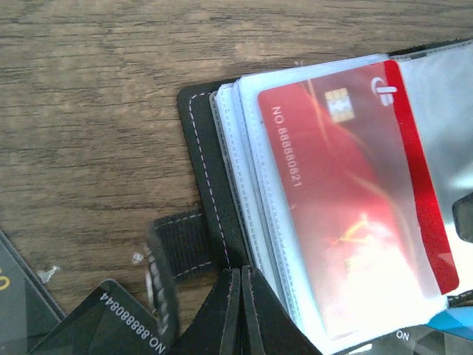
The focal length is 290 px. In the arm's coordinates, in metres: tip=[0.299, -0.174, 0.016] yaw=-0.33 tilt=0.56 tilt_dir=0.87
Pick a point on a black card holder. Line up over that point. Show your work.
Black card holder: pixel (201, 164)
Spot straight below the gripper: (237, 281)
Gap right in the image: about -0.013 m
Gap up in the image: about 0.040 m
Image right, in the arm's axes = (cos(yaw), sin(yaw)) = (cos(-0.33), sin(-0.33)) = (0.946, -0.324)
Image up, in the arm's axes = (-sin(yaw), cos(yaw)) = (0.324, 0.946)
Move = gap right * image right + gap up * image up = -0.013 * (0.946, -0.324) + 0.040 * (0.324, 0.946) = (0.001, 0.042) m
New position = tip + move = (0.299, -0.174) + (0.001, 0.042) = (0.300, -0.132) m
Distance to move = sqrt(0.001^2 + 0.042^2) = 0.042 m
Lined up already (within 0.02 m)? 0.042 >= 0.02, so no
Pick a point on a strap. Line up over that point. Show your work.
Strap: pixel (181, 244)
Spot straight below the gripper: (237, 281)
Gap right in the image: about -0.019 m
Gap up in the image: about 0.013 m
Image right, in the arm's axes = (cos(yaw), sin(yaw)) = (cos(-0.33), sin(-0.33)) = (0.946, -0.324)
Image up, in the arm's axes = (-sin(yaw), cos(yaw)) = (0.324, 0.946)
Move = gap right * image right + gap up * image up = -0.019 * (0.946, -0.324) + 0.013 * (0.324, 0.946) = (-0.014, 0.018) m
New position = tip + move = (0.299, -0.174) + (-0.014, 0.018) = (0.285, -0.156) m
Distance to move = sqrt((-0.014)^2 + 0.018^2) = 0.023 m
Lined up already (within 0.02 m)? 0.023 >= 0.02, so no
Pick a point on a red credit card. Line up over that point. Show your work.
Red credit card: pixel (347, 200)
Spot straight below the gripper: (237, 281)
Gap right in the image: about 0.035 m
Gap up in the image: about 0.027 m
Image right, in the arm's axes = (cos(yaw), sin(yaw)) = (cos(-0.33), sin(-0.33)) = (0.946, -0.324)
Image up, in the arm's axes = (-sin(yaw), cos(yaw)) = (0.324, 0.946)
Move = gap right * image right + gap up * image up = 0.035 * (0.946, -0.324) + 0.027 * (0.324, 0.946) = (0.042, 0.014) m
New position = tip + move = (0.299, -0.174) + (0.042, 0.014) = (0.341, -0.160) m
Distance to move = sqrt(0.042^2 + 0.014^2) = 0.044 m
Lined up already (within 0.02 m)? 0.044 >= 0.02, so no
